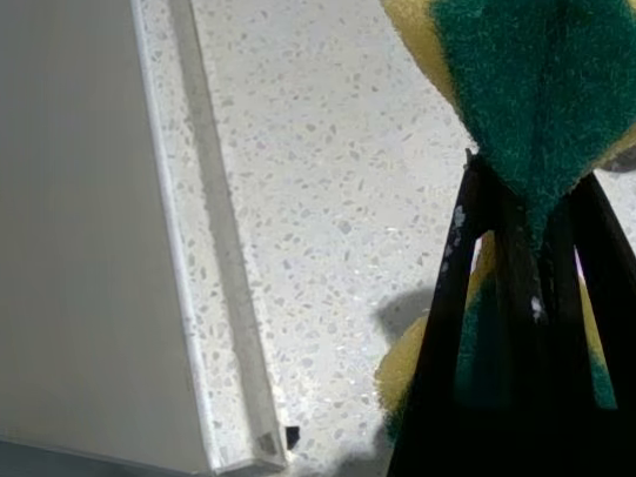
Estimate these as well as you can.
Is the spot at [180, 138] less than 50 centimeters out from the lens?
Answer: Yes.
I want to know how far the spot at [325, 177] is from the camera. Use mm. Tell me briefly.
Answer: The estimated depth of the spot at [325, 177] from the camera is 305 millimeters.
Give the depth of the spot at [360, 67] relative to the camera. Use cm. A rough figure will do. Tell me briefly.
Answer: Measured from the camera, the spot at [360, 67] is 32 centimeters away.
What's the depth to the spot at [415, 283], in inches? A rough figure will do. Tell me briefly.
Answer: The camera sees the spot at [415, 283] at a depth of 11 inches.
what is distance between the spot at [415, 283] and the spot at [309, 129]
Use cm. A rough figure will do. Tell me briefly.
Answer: The spot at [309, 129] lies at a distance from the spot at [415, 283] of about 8 centimeters.
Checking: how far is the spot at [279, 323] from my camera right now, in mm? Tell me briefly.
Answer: The spot at [279, 323] sits 284 millimeters from the camera.
